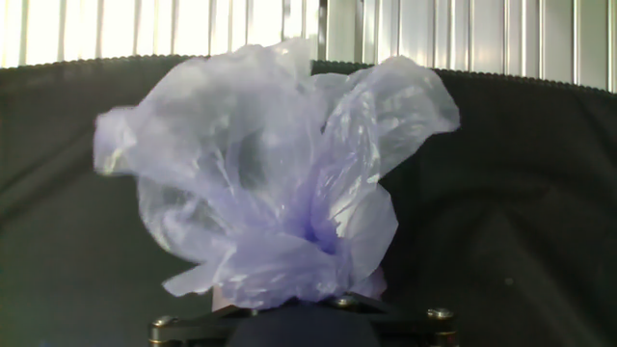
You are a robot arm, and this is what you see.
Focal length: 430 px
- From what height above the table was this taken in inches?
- approx. 18.4 in
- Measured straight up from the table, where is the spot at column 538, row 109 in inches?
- approx. 0.0 in
